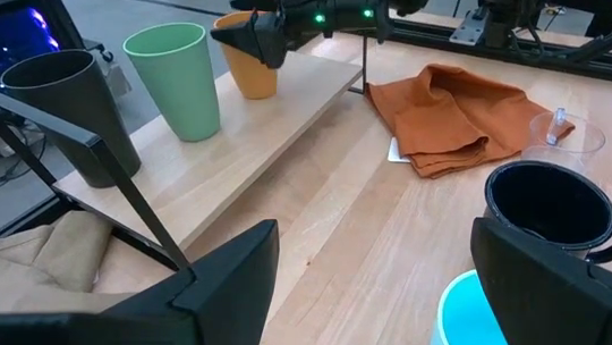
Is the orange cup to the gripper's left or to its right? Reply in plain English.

left

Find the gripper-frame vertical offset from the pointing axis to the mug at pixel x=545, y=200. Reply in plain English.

It's 3.6 in down in the gripper's frame.

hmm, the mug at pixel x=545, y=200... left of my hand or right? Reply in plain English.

Should be right.

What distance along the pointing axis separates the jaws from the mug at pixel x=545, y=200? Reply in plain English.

9.2 in forward.

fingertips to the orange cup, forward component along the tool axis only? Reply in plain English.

16.6 in in the pointing direction.

